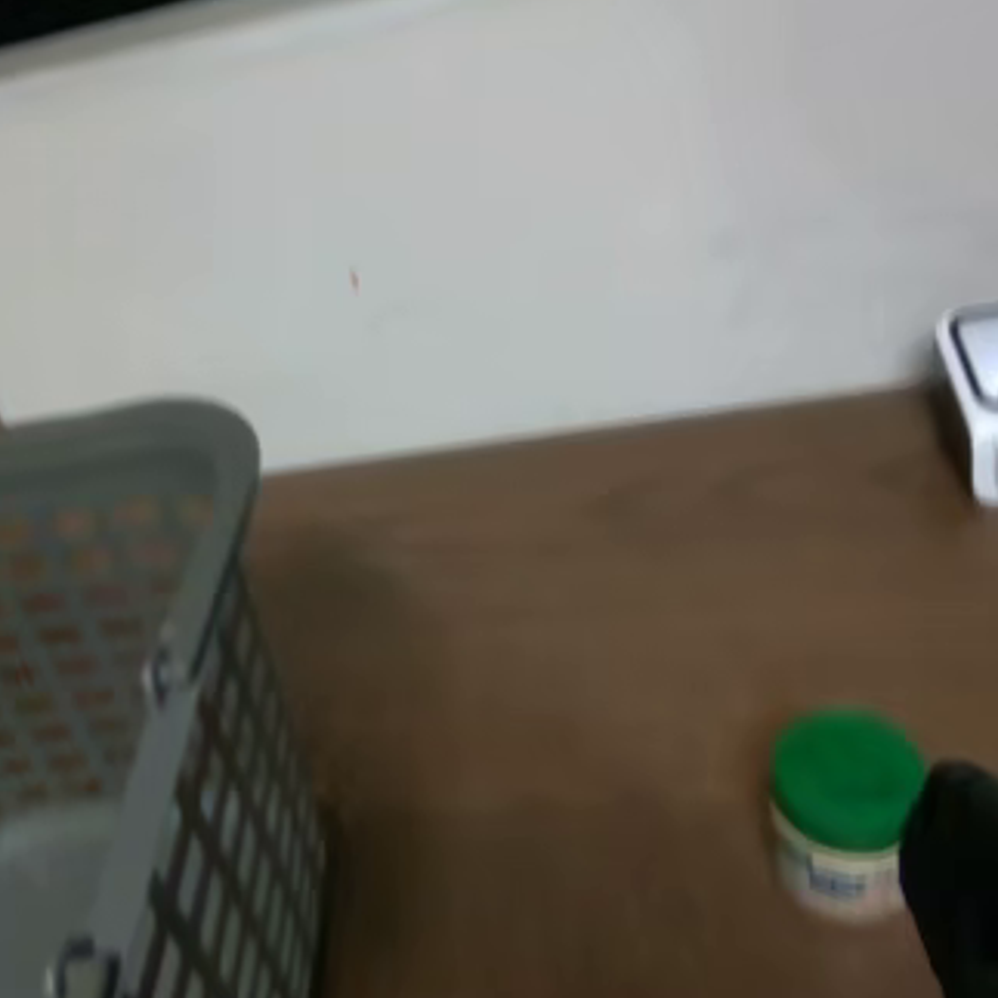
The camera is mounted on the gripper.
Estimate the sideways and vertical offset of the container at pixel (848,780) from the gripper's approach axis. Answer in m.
Right: 0.192 metres / down: 0.252 metres

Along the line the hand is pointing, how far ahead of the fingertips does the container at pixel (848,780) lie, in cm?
26.6 centimetres

